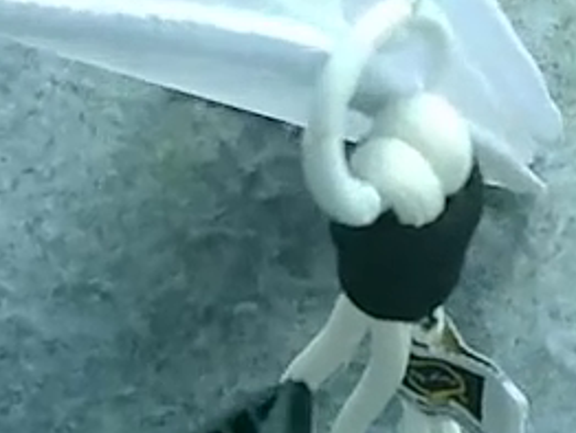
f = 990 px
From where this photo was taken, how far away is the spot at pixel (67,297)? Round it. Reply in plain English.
Along the camera's viewing axis, the spot at pixel (67,297) is 29 cm out.
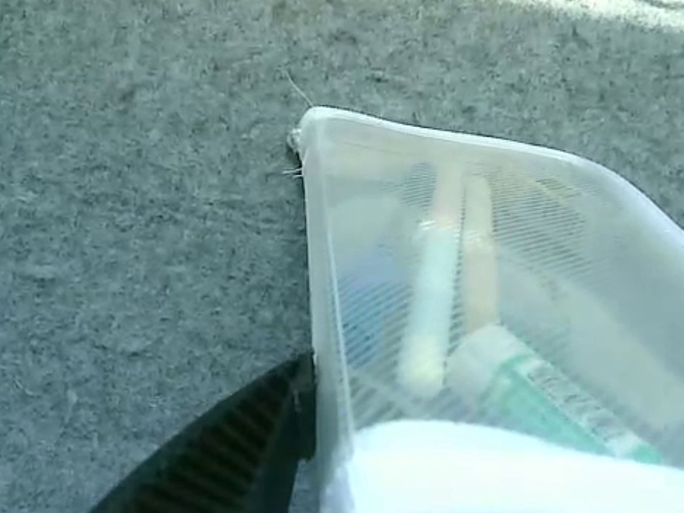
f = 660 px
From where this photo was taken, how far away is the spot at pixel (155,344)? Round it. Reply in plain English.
Along the camera's viewing axis, the spot at pixel (155,344) is 27 cm out.
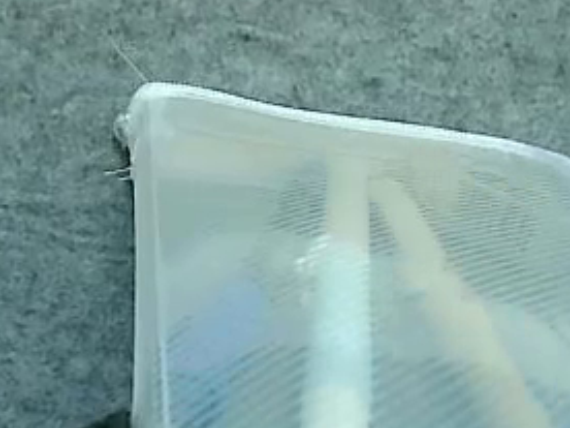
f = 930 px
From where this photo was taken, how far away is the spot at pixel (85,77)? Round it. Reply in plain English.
Along the camera's viewing axis, the spot at pixel (85,77) is 27 cm out.
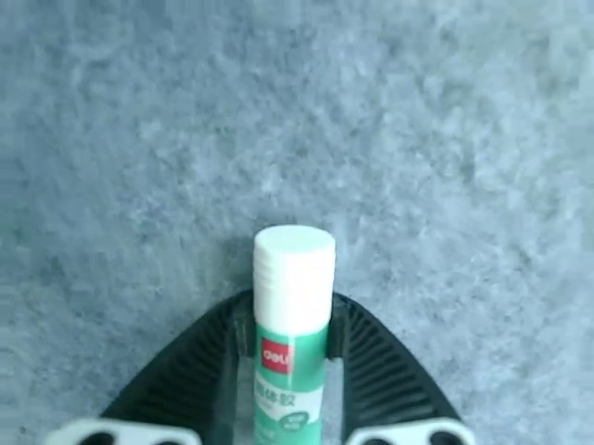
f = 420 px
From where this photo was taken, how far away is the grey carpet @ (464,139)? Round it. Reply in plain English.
Along the camera's viewing axis, the grey carpet @ (464,139) is 11 cm out.
